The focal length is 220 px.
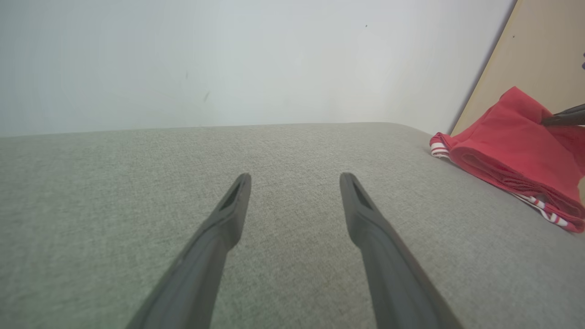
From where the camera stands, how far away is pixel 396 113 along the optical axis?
2.649 ft

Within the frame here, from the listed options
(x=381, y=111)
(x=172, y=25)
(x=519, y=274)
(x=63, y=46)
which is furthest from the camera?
(x=381, y=111)

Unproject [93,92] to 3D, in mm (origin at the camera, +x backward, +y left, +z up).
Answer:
(-317, 298, 123)

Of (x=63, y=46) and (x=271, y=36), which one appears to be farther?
(x=271, y=36)

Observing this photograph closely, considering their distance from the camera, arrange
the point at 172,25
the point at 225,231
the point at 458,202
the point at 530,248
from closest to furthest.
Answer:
the point at 225,231, the point at 530,248, the point at 458,202, the point at 172,25

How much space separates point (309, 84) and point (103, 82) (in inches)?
15.81

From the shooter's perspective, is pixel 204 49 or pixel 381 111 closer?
pixel 204 49

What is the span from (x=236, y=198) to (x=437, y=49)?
965 millimetres

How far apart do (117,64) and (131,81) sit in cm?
2.9

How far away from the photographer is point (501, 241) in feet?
0.566

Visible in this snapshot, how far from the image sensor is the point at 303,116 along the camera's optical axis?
0.581 m

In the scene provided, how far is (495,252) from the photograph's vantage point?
16.0cm

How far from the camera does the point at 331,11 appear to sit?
480 mm

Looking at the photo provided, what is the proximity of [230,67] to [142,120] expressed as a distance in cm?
18.3

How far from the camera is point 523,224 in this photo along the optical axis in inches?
8.20

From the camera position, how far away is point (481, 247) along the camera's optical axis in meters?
0.161

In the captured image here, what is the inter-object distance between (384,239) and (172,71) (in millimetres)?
423

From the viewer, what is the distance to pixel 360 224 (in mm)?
77

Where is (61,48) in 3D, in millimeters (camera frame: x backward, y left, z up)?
(-274, 308, 168)

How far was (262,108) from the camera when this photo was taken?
1.639 feet

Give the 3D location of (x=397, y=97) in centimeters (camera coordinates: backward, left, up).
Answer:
(-78.0, -37.6, 27.3)

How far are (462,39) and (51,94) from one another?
1.145 meters

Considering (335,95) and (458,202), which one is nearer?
(458,202)
